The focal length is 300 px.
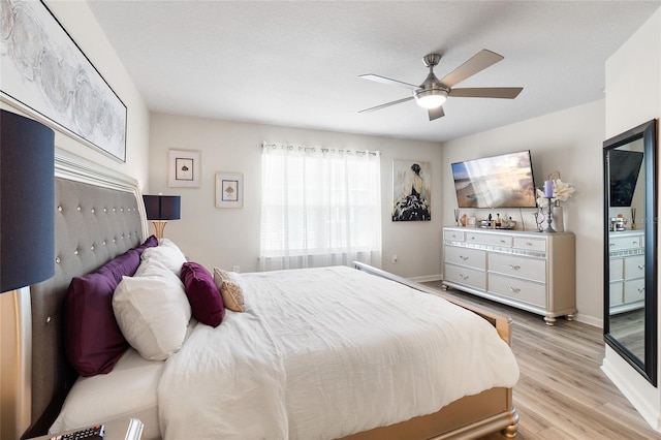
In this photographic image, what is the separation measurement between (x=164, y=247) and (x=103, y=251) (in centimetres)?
55

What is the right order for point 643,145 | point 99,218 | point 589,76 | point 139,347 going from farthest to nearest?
point 589,76 → point 643,145 → point 99,218 → point 139,347

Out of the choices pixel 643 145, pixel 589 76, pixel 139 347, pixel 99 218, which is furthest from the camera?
pixel 589 76

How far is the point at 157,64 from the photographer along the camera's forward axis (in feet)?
8.30

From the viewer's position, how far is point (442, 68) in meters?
2.57

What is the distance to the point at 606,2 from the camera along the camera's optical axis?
1.77 metres

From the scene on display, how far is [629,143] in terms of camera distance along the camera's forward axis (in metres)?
2.17

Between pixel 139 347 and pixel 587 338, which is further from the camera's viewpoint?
pixel 587 338

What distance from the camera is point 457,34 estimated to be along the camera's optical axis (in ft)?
6.84

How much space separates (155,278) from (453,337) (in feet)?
5.11

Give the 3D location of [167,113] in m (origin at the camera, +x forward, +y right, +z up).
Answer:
(3.79, -2.07, 1.36)

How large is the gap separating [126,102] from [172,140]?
1237 mm

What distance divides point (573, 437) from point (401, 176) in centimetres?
402

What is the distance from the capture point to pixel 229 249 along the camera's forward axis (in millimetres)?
4133

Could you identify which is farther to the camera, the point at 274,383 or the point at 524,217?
the point at 524,217

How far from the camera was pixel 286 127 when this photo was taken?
4395 millimetres

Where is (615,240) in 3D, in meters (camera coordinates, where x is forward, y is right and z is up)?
(2.42, 2.31, -0.16)

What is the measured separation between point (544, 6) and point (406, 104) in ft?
5.57

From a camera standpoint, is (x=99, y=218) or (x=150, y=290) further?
(x=99, y=218)

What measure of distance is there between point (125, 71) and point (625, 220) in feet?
14.0

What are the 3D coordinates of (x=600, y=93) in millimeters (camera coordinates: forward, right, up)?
(3133, 2842, 1331)

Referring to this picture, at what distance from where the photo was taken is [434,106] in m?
2.37

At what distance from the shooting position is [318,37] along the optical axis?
2.13 m
